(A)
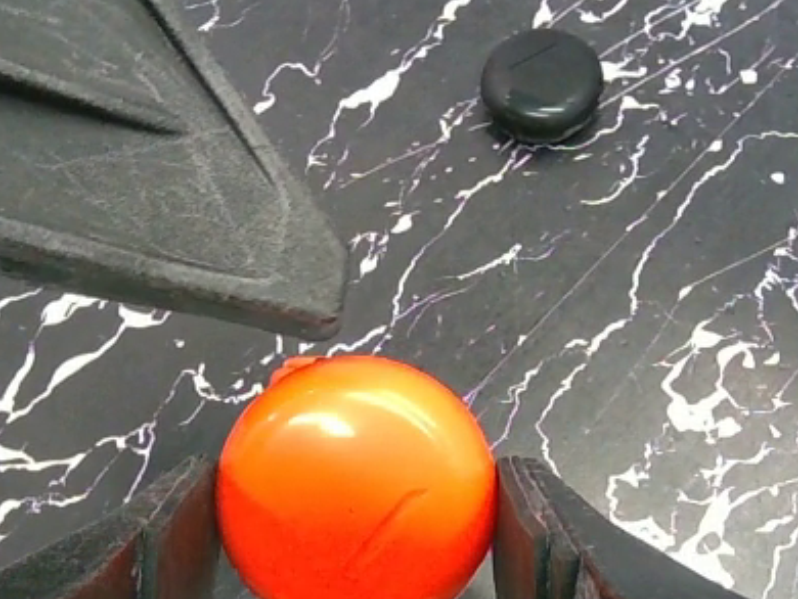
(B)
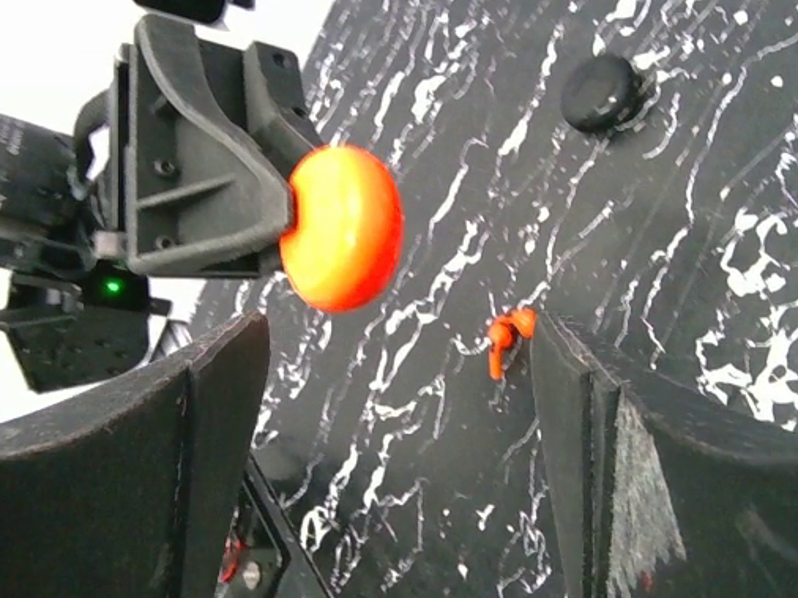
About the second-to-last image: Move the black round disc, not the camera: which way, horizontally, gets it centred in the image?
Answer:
Left.
